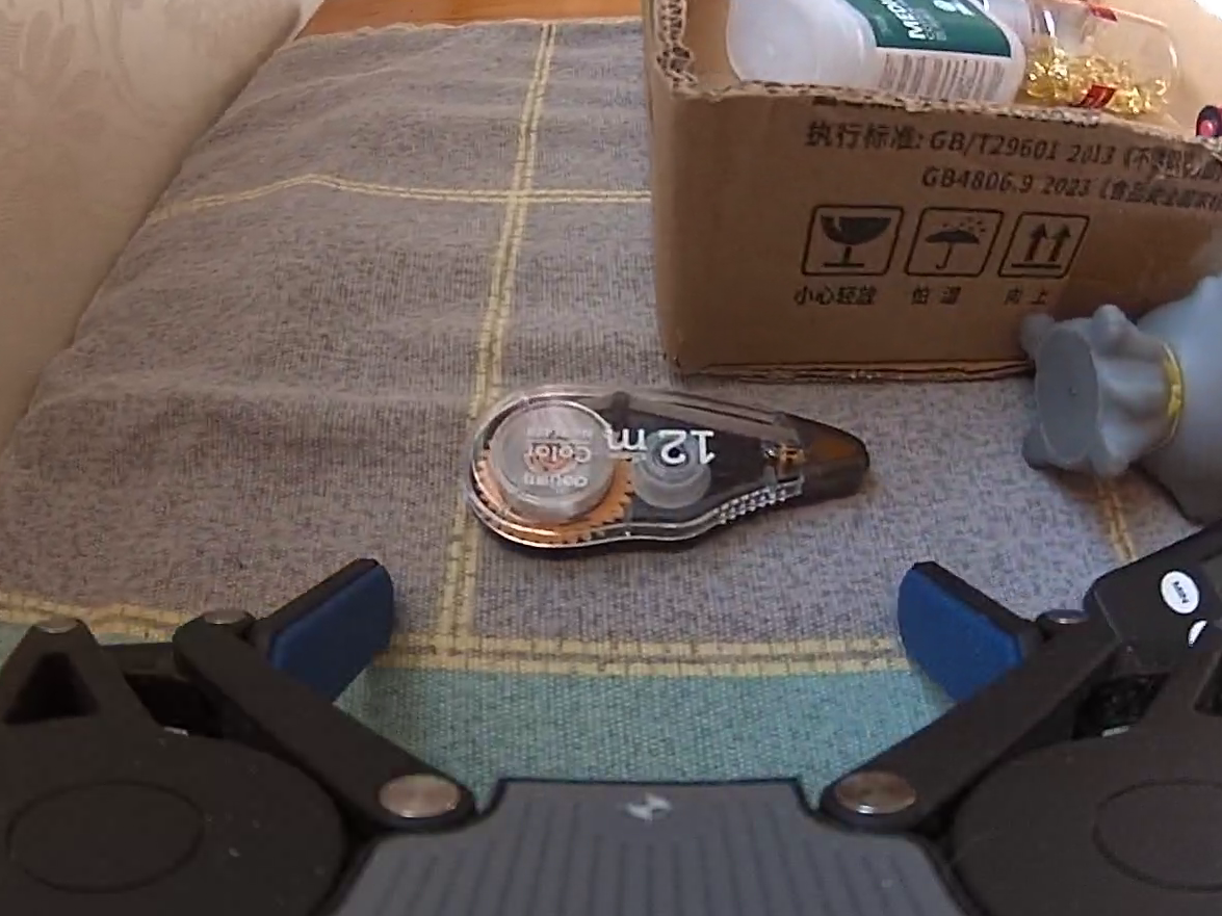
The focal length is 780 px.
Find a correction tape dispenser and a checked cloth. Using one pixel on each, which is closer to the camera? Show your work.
Correction tape dispenser: at (657, 482), depth ≈ 15.9 cm
Checked cloth: at (325, 269), depth ≈ 20.5 cm
Depths: 15.9 < 20.5
Closer: correction tape dispenser
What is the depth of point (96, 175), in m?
0.210
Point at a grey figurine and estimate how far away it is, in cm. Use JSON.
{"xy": [1157, 394], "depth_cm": 13.8}
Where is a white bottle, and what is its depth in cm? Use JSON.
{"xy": [865, 35], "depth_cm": 19.8}
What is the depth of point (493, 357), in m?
0.191
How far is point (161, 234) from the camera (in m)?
0.220
